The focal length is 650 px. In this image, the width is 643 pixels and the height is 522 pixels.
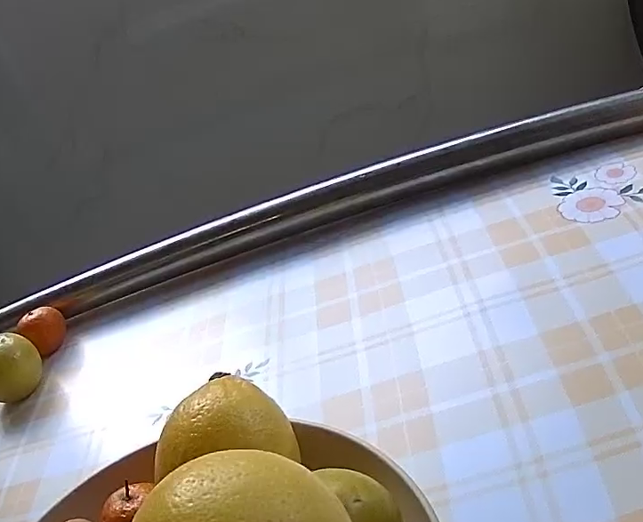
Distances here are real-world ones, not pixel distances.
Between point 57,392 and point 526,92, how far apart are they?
4.229 ft

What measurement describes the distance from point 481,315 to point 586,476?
0.357 ft

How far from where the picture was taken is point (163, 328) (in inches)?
16.22

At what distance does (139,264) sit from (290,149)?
41.26 inches

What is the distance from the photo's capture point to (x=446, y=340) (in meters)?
0.309

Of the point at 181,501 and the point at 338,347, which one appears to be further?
the point at 338,347

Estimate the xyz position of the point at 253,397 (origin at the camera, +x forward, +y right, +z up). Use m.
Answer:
(0.230, -0.024, -0.048)

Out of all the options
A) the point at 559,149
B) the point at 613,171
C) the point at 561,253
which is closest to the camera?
the point at 561,253

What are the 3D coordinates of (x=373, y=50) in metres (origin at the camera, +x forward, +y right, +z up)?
(1.366, 0.116, 0.451)

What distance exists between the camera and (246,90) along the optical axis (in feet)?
4.596

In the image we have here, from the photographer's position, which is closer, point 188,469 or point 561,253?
point 188,469

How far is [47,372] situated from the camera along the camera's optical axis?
0.424 meters

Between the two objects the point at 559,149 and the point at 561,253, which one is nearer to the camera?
the point at 561,253

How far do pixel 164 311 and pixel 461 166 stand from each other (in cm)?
21.7

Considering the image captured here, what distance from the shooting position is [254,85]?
1.396 metres

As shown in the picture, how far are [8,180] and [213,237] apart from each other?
122.2 cm

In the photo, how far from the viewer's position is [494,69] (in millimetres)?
1393

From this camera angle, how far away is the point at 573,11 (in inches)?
51.99

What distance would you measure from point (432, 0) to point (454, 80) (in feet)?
0.605

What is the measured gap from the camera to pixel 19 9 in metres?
1.262

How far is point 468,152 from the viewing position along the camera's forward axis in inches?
16.80

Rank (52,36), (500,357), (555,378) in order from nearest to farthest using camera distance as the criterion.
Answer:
(555,378) < (500,357) < (52,36)

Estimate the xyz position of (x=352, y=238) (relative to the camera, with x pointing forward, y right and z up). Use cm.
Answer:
(42.0, 2.0, 1.4)
